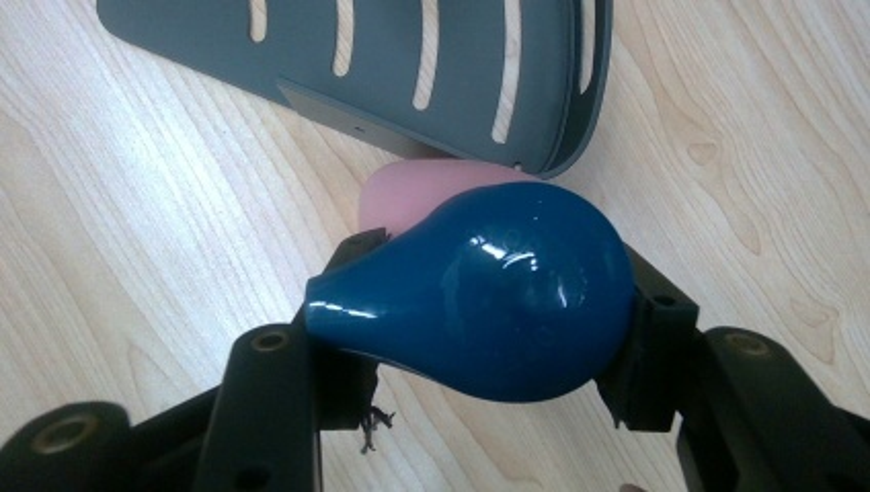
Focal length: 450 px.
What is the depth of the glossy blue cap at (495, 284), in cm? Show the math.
Real span ≈ 4.5 cm
Edges: (386, 246), (626, 331)
Span in pixels = √((626 - 386)² + (331 - 246)²) = 255 px
Depth = focal length × real span / span in pixels = 450 × 4.5 / 255 = 7.9 cm
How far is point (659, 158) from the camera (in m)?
0.220
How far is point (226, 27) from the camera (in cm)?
20.5
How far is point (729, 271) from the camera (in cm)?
22.2
